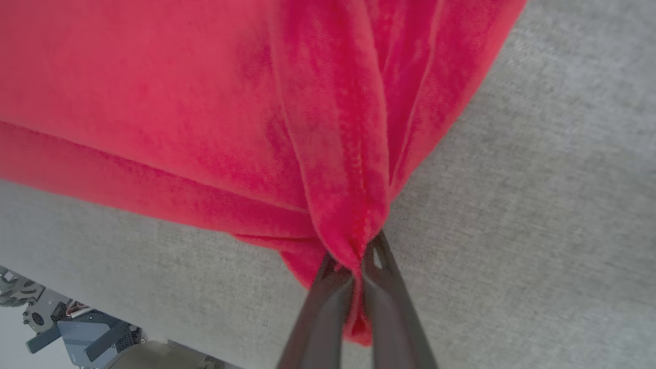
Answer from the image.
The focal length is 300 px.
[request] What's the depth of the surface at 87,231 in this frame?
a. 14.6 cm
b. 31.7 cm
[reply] a
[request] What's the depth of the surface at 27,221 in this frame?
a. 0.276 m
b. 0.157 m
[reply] b
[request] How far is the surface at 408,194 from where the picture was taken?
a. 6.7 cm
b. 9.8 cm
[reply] b
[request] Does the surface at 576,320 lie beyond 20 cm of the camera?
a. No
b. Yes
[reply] a
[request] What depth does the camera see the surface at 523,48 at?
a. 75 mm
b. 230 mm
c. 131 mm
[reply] a
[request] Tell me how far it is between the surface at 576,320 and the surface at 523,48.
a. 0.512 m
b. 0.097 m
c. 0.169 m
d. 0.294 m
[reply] b
